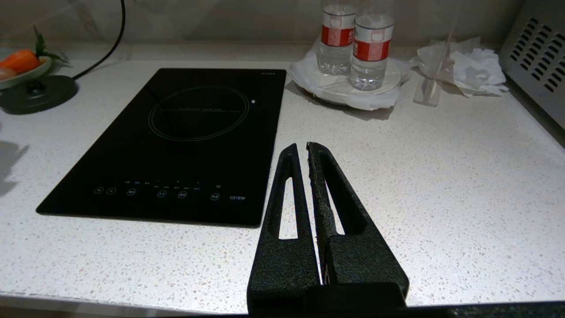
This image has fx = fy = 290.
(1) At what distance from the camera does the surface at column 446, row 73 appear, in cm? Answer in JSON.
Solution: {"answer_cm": 57.3}
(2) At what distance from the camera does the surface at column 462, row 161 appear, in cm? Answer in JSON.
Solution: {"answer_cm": 43.9}
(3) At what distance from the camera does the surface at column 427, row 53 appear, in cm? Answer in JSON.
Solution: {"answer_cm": 61.6}
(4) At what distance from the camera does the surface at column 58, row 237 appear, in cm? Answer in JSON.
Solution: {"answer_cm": 35.4}
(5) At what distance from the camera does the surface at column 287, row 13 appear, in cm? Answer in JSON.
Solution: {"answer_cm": 64.0}
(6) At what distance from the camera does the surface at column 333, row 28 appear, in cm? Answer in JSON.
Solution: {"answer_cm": 52.8}
